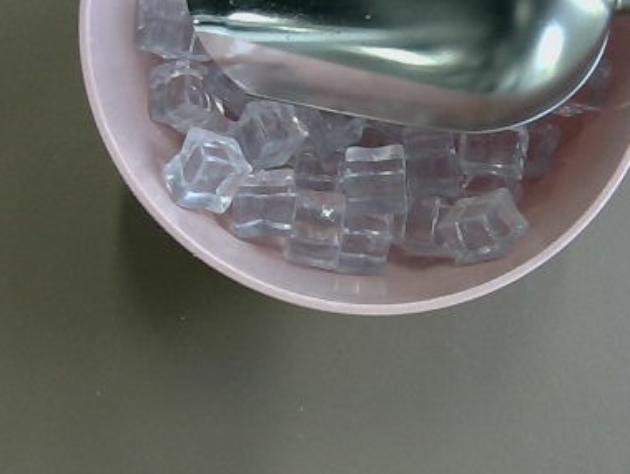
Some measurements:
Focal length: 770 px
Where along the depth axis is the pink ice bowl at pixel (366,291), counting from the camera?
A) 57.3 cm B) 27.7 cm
B) 27.7 cm
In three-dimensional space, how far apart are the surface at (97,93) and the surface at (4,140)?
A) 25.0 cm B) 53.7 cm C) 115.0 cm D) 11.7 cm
D) 11.7 cm
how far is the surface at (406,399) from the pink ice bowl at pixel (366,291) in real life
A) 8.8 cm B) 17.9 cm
A) 8.8 cm
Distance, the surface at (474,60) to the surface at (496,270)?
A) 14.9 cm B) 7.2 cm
B) 7.2 cm
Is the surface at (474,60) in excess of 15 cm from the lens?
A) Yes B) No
A) Yes
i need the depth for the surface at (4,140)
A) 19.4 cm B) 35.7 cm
B) 35.7 cm
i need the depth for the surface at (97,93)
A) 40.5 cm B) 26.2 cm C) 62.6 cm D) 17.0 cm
B) 26.2 cm
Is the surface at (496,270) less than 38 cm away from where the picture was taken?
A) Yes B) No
A) Yes
